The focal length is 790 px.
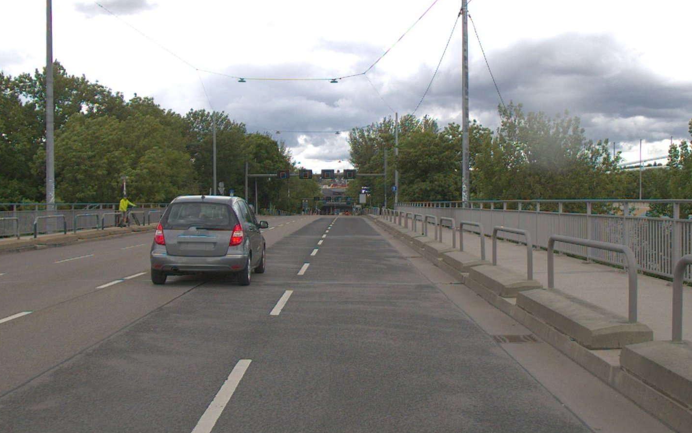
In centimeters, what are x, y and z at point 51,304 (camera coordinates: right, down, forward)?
(-411, 117, 1115)

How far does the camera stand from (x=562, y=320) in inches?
336

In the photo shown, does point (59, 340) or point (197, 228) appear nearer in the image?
point (59, 340)

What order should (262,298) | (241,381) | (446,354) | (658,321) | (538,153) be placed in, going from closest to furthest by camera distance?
1. (241,381)
2. (446,354)
3. (658,321)
4. (262,298)
5. (538,153)

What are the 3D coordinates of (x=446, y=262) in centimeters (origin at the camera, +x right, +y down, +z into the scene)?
(234, 102, 1828)

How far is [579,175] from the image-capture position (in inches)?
1563

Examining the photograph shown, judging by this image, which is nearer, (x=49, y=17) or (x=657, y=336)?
(x=657, y=336)

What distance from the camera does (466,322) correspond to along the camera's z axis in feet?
32.8

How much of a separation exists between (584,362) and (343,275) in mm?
9333

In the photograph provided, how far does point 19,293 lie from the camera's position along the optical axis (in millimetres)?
12841

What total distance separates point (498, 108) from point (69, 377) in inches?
1201

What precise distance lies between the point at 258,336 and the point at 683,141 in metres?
35.1

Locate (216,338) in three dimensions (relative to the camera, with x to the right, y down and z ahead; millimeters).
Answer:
(-1403, 1259, 8634)

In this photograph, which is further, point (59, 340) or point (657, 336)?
point (59, 340)

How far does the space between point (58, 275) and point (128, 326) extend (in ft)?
26.2

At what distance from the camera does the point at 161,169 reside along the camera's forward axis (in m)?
63.7

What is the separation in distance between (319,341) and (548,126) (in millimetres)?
30488

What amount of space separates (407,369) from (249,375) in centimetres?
144

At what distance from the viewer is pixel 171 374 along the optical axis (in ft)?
22.5

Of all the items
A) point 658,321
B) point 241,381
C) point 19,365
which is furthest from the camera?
point 658,321

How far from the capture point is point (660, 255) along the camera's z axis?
13.2m

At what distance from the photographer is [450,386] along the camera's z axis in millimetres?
6517

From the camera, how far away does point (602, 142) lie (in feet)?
126
